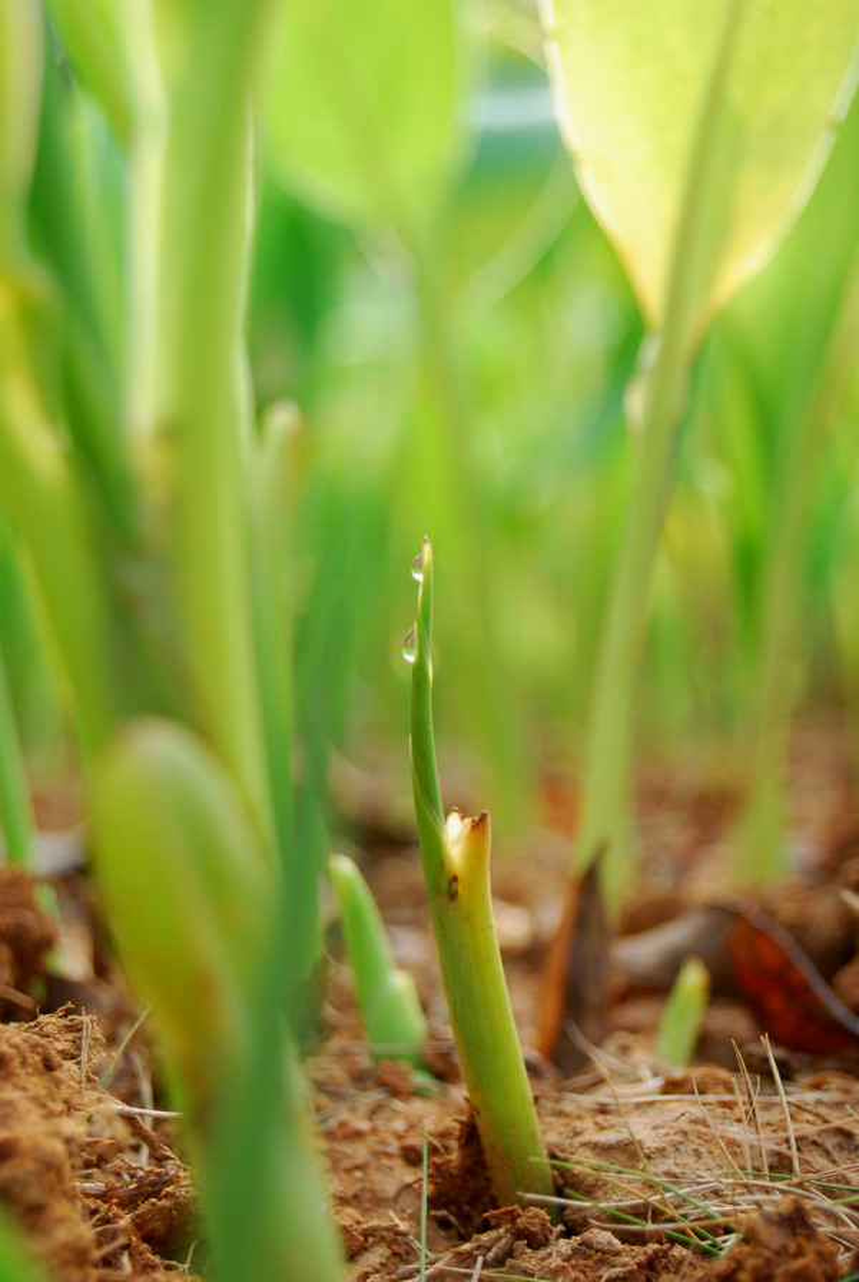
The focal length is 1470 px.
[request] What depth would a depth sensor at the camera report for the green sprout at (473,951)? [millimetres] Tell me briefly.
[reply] From the lens, the green sprout at (473,951) is about 242 mm away.
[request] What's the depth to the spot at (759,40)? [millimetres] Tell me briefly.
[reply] The estimated depth of the spot at (759,40) from the camera is 317 mm.
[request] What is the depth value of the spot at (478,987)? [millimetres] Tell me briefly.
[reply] In camera coordinates, the spot at (478,987) has a depth of 243 mm.
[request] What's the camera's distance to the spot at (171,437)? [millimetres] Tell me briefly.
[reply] From where the picture was taken, the spot at (171,437) is about 208 mm away.
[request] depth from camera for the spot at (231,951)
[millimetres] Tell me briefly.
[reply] In camera coordinates, the spot at (231,951) has a depth of 192 mm.
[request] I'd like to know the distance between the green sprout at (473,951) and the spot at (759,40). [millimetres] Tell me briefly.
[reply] The green sprout at (473,951) and the spot at (759,40) sit about 206 mm from each other.
